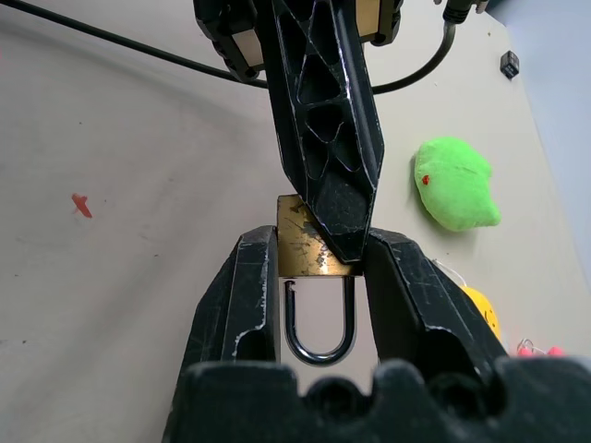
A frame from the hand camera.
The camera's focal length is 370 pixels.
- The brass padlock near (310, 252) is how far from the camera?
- approx. 10.6 centimeters
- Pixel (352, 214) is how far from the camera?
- approx. 10.0 centimeters
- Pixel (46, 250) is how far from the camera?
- approx. 18.2 centimeters
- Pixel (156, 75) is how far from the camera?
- approx. 24.8 centimeters
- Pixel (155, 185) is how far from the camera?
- approx. 22.4 centimeters
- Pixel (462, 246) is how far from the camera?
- approx. 35.3 centimeters
